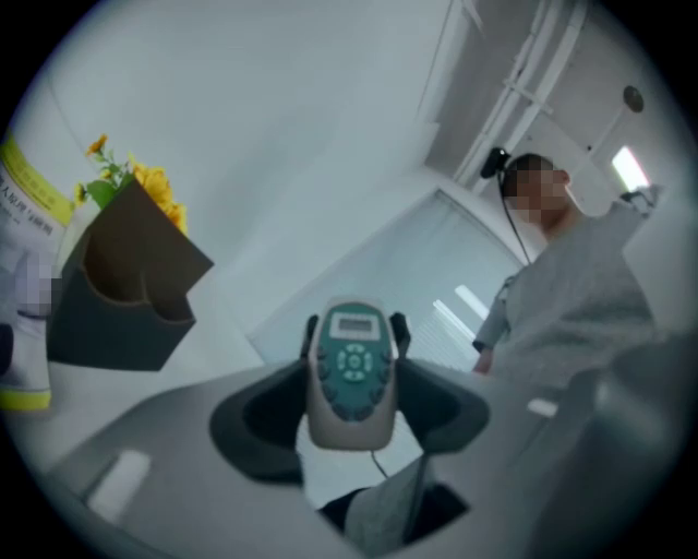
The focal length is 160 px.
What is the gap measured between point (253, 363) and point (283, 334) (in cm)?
16.0

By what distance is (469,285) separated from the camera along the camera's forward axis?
818 mm

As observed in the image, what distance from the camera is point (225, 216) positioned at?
452mm

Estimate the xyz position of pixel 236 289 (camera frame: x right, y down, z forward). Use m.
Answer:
(-0.497, 0.043, 0.623)

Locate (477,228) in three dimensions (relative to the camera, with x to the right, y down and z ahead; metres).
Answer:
(0.979, -0.399, 1.071)

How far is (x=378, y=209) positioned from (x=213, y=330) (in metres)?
0.982

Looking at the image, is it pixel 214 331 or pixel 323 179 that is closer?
pixel 214 331

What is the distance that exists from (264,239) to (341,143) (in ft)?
1.765

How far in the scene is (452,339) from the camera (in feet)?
2.212

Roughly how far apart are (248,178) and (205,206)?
15.9 centimetres

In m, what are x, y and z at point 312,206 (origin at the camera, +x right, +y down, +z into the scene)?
(-0.192, -0.358, 0.756)

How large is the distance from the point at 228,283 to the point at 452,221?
4.611 feet

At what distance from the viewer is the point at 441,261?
858 mm

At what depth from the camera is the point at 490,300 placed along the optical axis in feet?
2.611

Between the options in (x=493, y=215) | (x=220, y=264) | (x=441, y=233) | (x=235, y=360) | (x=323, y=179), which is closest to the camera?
(x=235, y=360)

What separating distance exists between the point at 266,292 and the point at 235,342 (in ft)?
0.831

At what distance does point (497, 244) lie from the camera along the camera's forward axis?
1.045m

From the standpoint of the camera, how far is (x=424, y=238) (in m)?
0.915

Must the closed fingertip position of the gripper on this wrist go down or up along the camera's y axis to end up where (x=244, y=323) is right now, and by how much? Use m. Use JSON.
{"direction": "down", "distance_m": 0.122}

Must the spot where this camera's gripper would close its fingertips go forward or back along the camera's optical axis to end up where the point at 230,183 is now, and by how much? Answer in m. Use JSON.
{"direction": "forward", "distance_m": 0.282}

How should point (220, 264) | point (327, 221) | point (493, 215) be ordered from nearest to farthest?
point (220, 264) → point (327, 221) → point (493, 215)

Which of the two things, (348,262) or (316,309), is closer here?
(316,309)

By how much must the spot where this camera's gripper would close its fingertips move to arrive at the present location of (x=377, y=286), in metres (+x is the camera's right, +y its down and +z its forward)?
(0.112, -0.023, 0.628)

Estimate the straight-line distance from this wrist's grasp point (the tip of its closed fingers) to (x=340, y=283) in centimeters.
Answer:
61.2

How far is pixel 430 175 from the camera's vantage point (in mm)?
1261

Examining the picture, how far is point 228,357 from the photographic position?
351mm

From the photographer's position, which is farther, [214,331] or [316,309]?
[316,309]
